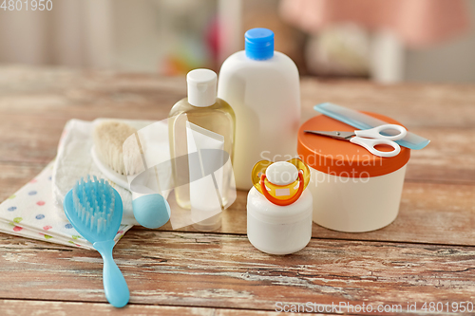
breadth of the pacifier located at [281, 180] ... 2 inches
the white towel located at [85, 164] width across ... 5 inches
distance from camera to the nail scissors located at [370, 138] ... 27 inches
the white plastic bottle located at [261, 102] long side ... 6 inches
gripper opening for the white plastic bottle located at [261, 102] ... 3 inches
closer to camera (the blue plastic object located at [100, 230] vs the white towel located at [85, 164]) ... the blue plastic object
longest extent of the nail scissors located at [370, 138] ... 4 inches
